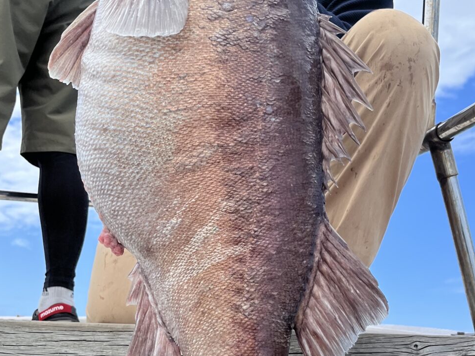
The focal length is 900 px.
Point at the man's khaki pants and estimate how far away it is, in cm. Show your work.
Position in the image: (367, 165)
Endpoints: (92, 321), (438, 63)
Apparent span = √((438 − 92)² + (321 − 63)²) = 432 px
True span ≈ 70.2 cm
Depth = focal length × true span ÷ apparent span = 900 × 70.2 ÷ 432 = 146.2 cm
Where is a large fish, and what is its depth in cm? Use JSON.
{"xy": [229, 195], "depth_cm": 104.3}
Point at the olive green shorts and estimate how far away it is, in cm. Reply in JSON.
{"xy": [7, 24], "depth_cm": 180.0}
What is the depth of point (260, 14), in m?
1.092
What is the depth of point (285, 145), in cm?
106.9
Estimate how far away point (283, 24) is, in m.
1.101
